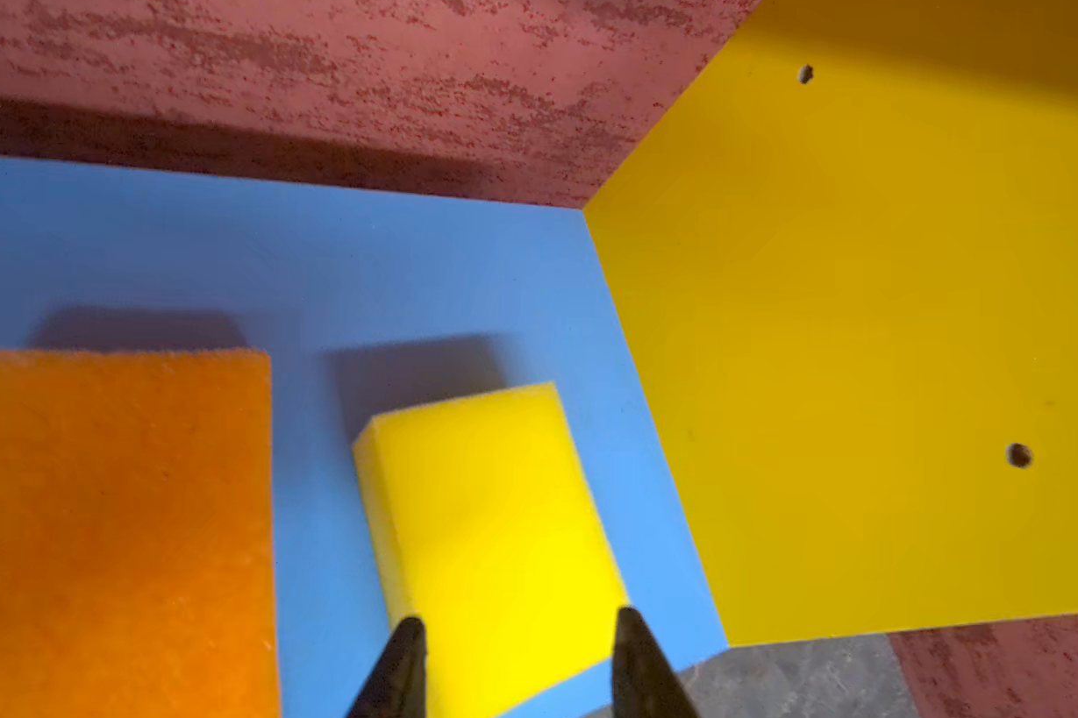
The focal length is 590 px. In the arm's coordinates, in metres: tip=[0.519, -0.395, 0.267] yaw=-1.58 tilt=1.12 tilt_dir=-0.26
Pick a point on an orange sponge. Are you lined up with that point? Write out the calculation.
Orange sponge: pixel (102, 706)
Where the gripper would land if lowered straight down: (347, 689)
Offset right in the picture ≈ -0.059 m
Offset up in the picture ≈ -0.005 m
Picture right, in the arm's axes = (cos(yaw), sin(yaw)) = (cos(-1.58), sin(-1.58)) = (-0.009, -1.000)
Picture up, in the arm's axes = (-sin(yaw), cos(yaw)) = (1.000, -0.009)
Move = offset right × picture right + offset up × picture up = -0.059 × (-0.009, -1.000) + (-0.005) × (1.000, -0.009) = (-0.004, 0.059) m
Goal = tip + move = (0.519, -0.395) + (-0.004, 0.059) = (0.515, -0.336) m
Distance to move = √((-0.004)² + 0.059²) = 0.059 m
Lined up (within 0.02 m)? 0.059 ≥ 0.02, so no
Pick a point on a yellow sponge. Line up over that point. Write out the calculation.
Yellow sponge: pixel (494, 556)
Where the gripper would land if lowered straight down: (347, 689)
Offset right in the picture ≈ 0.032 m
Offset up in the picture ≈ 0.031 m
Picture right, in the arm's axes = (cos(yaw), sin(yaw)) = (cos(-1.58), sin(-1.58)) = (-0.009, -1.000)
Picture up, in the arm's axes = (-sin(yaw), cos(yaw)) = (1.000, -0.009)
Move = offset right × picture right + offset up × picture up = 0.032 × (-0.009, -1.000) + 0.031 × (1.000, -0.009) = (0.031, -0.032) m
Goal = tip + move = (0.519, -0.395) + (0.031, -0.032) = (0.550, -0.427) m
Distance to move = √(0.031² + (-0.032)²) = 0.045 m
Lined up to begin with (within 0.02 m)? 0.045 ≥ 0.02, so no
